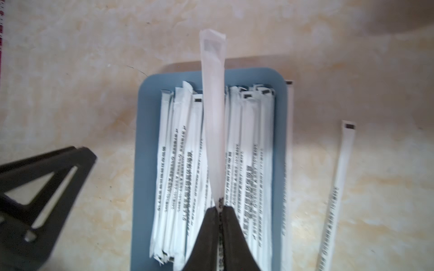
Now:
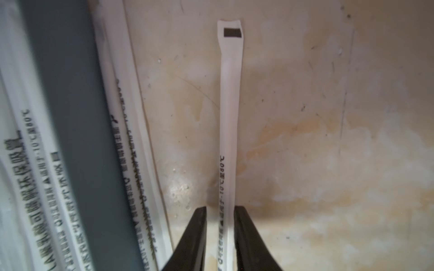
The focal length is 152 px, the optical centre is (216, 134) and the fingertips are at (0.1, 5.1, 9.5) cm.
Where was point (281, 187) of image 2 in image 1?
[370, 215]
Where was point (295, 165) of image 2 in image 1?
[380, 202]
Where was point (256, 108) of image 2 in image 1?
[358, 164]
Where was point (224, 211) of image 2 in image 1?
[333, 220]
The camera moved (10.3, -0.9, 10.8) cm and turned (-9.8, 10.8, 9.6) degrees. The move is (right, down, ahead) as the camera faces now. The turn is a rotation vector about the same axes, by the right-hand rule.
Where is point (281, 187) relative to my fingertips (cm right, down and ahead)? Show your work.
In image 1: (370, 215)
Lens distortion: small
Corrected for the turn = (370, 215) rotated by (9.8, -10.8, -9.6) degrees = (322, 156)
Parallax in x = 322 - 281 = 41 px
Pixels from centre = 322 - 216 = 106 px
Depth = (focal length * move right - pixels from centre * move ahead) / parallax = (152 * 10.3 - 106 * 10.8) / 41 = (1565.6 - 1144.8) / 41 = 420.8 / 41 = 10.3 cm
Right of the camera: about 4.4 cm
Down from the camera: about 3.3 cm
Offset = (right, down, depth) - fingertips = (4.4, 3.3, 10.3) - (0.1, 5.1, 9.5) = (4.3, -1.8, 0.8) cm
Is that point where the fingertips would close? no
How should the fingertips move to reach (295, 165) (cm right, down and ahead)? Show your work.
In image 1: (380, 202)
Lens distortion: small
Corrected for the turn = (380, 202) rotated by (9.8, -10.8, -9.6) degrees = (328, 145)
Parallax in x = 328 - 295 = 33 px
Pixels from centre = 328 - 216 = 112 px
Depth = (focal length * move right - pixels from centre * move ahead) / parallax = (152 * 10.3 - 112 * 10.8) / 33 = (1565.6 - 1209.6) / 33 = 356 / 33 = 10.8 cm
Right of the camera = (x - centre x) * depth / focal length = (295 - 216) * 10.8 / 152 = 5.6 cm
Down from the camera = (y - centre y) * depth / focal length = (165 - 134) * 10.8 / 152 = 2.2 cm
Offset = (right, down, depth) - fingertips = (5.6, 2.2, 10.8) - (0.1, 5.1, 9.5) = (5.5, -2.9, 1.3) cm
Is that point where the fingertips would close? no
